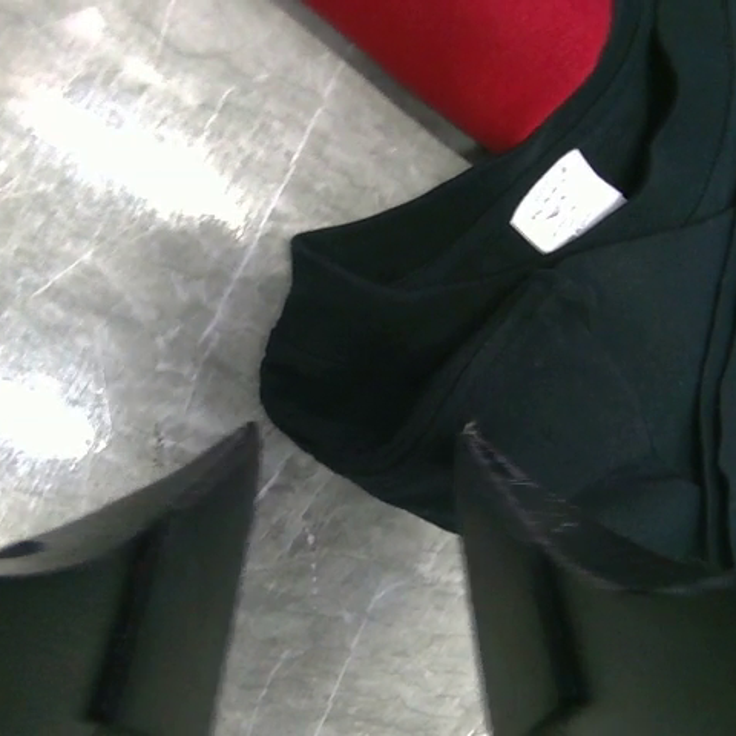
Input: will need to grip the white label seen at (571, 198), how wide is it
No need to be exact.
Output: 30 millimetres
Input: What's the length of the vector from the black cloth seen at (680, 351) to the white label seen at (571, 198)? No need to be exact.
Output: 65 millimetres
